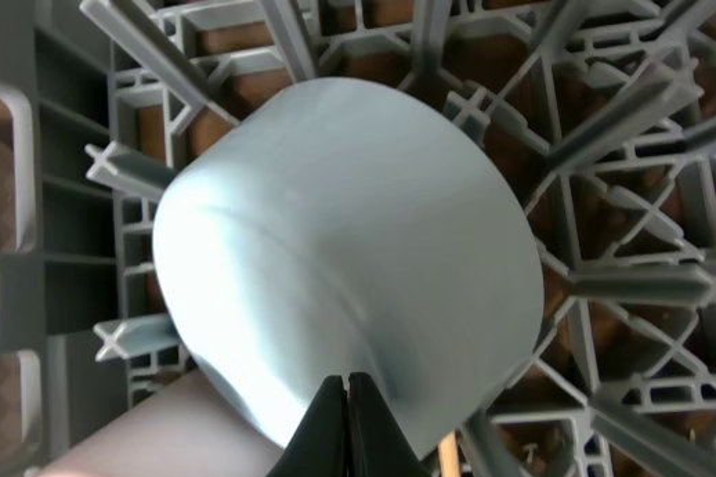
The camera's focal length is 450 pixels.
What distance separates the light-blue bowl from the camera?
about 0.100 m
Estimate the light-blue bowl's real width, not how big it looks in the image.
about 0.102 m
